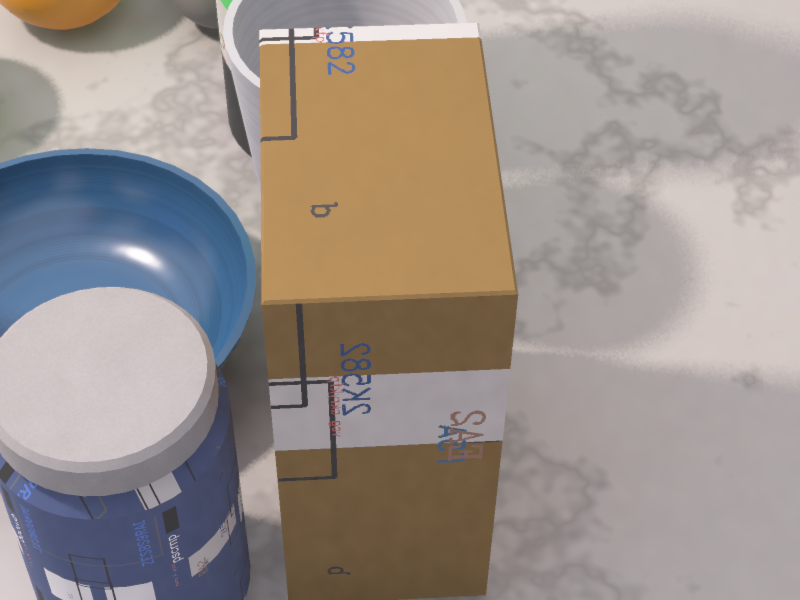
[request] What depth would a depth sensor at the camera report for the jar @ (120,452)?
[reply] 40.0 cm
[request] Estimate depth: the box @ (384,307).
[reply] 38.7 cm
[request] what is distance of pixel (441,143) to the camera
[reply] 41.9 cm
[request] Work out how far pixel (6,141) is from the jar @ (120,452).
[reply] 27.0 cm
[request] does pixel (0,317) sit further than 100 cm away from the lens
(yes/no)
[reply] no
[request] How far away does pixel (314,474) sit from the point where this was shot?
[reply] 44.3 cm
[request] Give me the direct distance from pixel (441,143) to the box @ (384,307).
[reply] 5.6 cm
[request] What's the camera depth reading for pixel (446,9)?
[reply] 52.3 cm
